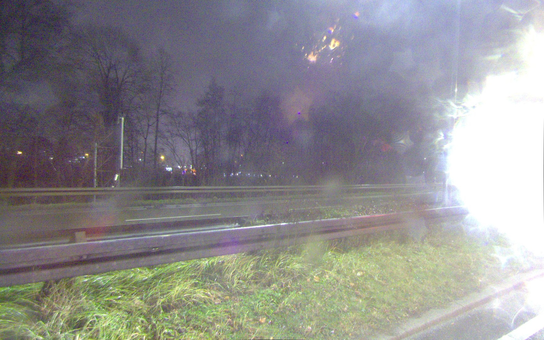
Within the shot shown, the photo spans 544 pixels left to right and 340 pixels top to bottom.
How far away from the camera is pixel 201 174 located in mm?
17249

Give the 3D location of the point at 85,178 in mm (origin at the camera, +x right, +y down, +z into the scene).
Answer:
(-8553, 274, 12656)

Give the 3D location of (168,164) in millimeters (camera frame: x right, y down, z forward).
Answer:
(-6186, -449, 16396)

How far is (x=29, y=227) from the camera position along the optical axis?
21.9 ft

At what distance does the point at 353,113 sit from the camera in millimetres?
23233

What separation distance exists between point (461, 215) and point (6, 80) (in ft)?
83.5

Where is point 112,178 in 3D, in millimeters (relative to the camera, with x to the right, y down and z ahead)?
(-6901, 250, 11953)

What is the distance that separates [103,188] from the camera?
11761mm

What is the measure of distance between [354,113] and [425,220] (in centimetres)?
2084

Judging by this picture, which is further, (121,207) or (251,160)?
(251,160)

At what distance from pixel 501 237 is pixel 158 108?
42.4 m

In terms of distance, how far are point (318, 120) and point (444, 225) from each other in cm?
4844

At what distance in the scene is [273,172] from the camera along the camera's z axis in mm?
21708

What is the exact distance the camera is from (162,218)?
8.07m

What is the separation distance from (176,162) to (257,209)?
14.0 m

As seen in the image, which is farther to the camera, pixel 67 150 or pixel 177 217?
pixel 67 150

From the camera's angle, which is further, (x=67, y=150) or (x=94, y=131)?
(x=67, y=150)

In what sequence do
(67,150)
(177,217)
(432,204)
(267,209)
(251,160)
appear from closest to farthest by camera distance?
(267,209), (432,204), (177,217), (67,150), (251,160)

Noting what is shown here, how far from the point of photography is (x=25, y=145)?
15479 millimetres

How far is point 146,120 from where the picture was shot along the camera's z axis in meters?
36.4

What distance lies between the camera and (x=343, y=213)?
14.2 ft

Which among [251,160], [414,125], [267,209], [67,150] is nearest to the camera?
[267,209]

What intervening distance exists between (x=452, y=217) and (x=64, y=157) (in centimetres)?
1676
